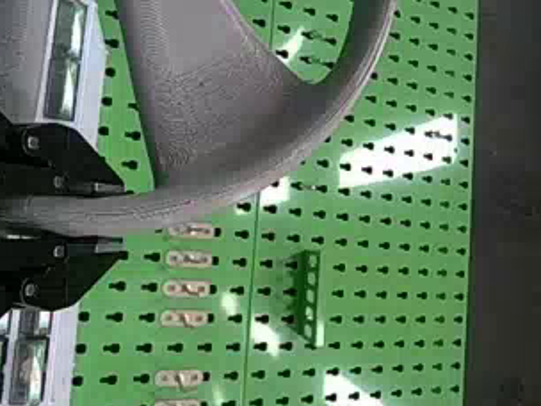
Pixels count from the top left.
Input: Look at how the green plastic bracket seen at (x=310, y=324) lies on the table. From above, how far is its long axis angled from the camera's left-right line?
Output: Roughly 85 deg
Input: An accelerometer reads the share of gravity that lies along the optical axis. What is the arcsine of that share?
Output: Roughly 72 deg
